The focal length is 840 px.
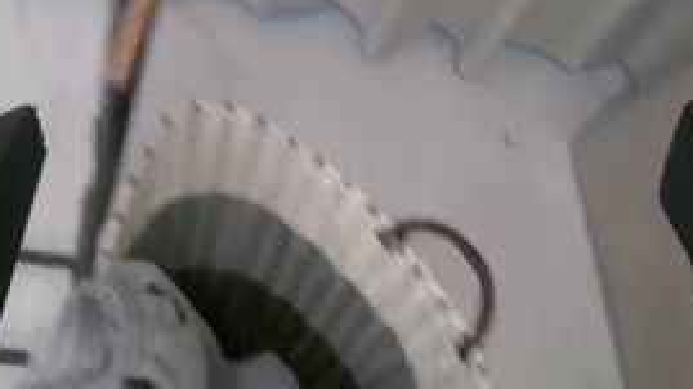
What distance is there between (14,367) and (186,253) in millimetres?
290

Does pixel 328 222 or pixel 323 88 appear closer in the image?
pixel 328 222

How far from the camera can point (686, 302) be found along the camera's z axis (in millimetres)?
1326

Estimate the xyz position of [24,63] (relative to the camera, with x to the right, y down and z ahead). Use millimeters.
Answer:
(-526, -214, 1305)

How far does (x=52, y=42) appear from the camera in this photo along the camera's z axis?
134.0 centimetres

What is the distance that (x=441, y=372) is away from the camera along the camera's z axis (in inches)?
34.67

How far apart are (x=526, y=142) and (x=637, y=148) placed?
21.3 cm

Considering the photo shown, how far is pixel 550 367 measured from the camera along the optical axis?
1.40 metres

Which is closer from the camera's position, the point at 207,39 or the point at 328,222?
the point at 328,222

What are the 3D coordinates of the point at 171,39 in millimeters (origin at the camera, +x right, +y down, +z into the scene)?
(-309, -271, 1418)

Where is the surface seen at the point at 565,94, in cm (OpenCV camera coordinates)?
(43.3, -20.5, 169.2)

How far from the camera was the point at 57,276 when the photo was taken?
1.17 m

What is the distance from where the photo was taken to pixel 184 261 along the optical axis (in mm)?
1070

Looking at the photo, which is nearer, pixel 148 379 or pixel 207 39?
pixel 148 379

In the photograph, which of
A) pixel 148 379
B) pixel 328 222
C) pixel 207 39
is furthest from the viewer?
pixel 207 39

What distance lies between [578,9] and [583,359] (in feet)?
2.04

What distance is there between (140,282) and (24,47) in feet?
2.67

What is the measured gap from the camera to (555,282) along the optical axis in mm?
1478

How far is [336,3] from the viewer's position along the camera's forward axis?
1587mm

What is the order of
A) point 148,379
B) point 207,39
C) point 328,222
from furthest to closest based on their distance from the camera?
1. point 207,39
2. point 328,222
3. point 148,379

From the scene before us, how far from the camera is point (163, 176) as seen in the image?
34.63 inches

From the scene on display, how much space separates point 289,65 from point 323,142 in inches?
6.45

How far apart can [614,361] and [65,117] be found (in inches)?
39.16
